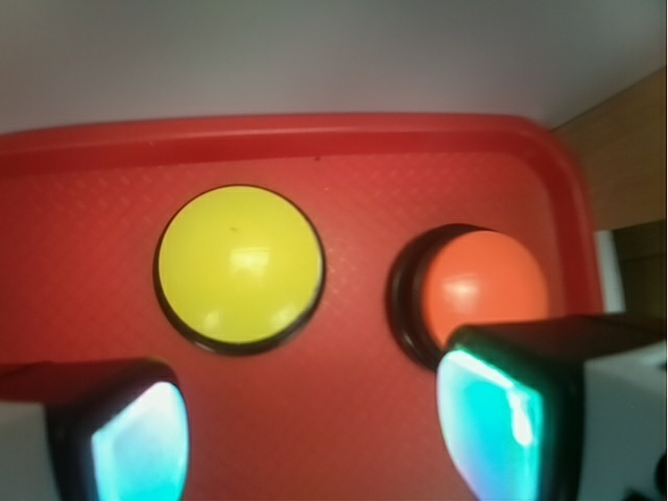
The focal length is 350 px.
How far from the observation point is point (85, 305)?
0.168 metres

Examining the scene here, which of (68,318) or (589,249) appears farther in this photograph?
(589,249)

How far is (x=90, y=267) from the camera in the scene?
6.72 inches

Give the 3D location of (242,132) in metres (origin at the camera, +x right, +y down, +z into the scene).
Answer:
(-0.039, -0.064, 0.177)

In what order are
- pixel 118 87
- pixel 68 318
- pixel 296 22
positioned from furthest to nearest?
pixel 68 318, pixel 118 87, pixel 296 22

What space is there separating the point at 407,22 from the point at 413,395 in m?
0.181

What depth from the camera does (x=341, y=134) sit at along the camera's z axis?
0.615 feet

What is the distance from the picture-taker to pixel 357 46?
0.455ft

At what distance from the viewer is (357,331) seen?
0.190 meters

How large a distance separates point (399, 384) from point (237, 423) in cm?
9.0

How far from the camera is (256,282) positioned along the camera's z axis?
14.7 centimetres

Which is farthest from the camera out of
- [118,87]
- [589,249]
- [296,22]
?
[589,249]

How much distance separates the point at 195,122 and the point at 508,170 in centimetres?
19.2

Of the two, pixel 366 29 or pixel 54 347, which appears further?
pixel 54 347

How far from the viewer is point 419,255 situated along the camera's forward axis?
0.595 ft

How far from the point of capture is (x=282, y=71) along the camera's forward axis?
0.488ft

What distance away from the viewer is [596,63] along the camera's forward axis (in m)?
0.154

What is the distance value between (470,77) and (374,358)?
0.505 feet

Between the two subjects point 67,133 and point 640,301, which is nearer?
point 67,133

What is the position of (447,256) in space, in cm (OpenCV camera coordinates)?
(6.4, 0.0, 16.8)

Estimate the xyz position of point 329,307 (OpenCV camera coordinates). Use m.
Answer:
(0.007, 0.028, 0.189)

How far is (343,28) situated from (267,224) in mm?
84

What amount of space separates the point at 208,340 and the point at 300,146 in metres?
0.112
